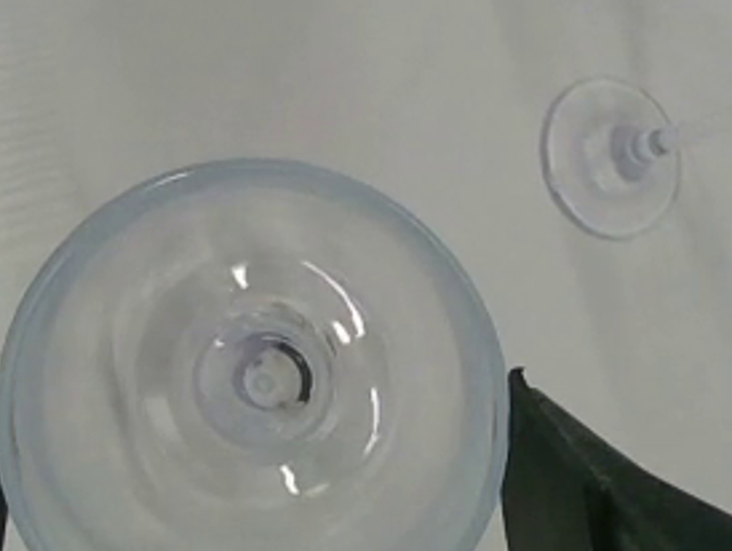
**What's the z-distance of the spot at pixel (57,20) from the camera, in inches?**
14.2

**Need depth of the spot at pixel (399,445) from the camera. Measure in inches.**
6.6

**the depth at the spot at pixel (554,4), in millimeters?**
453

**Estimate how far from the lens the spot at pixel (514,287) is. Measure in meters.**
0.428

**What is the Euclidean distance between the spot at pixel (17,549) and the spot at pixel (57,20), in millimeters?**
181

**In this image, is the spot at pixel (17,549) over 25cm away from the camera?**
yes

